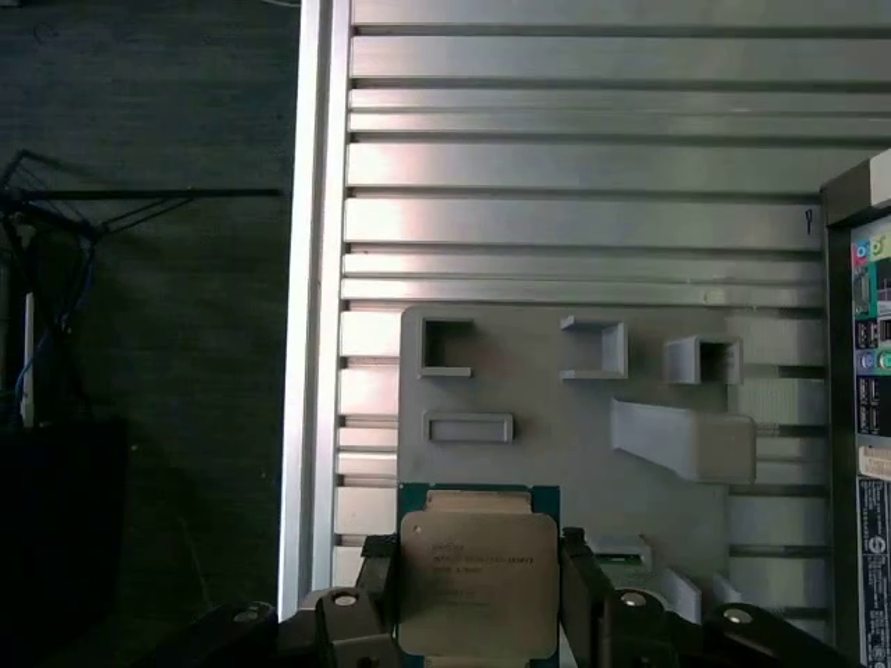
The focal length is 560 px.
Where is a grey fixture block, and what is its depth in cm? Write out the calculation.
Location: (703, 446)
Edges: (678, 474), (687, 410)
Size in the image = sqrt((687 - 678)^2 + (474 - 410)^2) = 65 px
True size ≈ 2.8 cm
Depth = focal length * true size / size in the image = 560 * 2.8 / 65 = 24.1 cm
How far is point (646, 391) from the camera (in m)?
0.366
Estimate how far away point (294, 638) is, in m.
0.106
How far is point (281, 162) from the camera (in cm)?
127.7
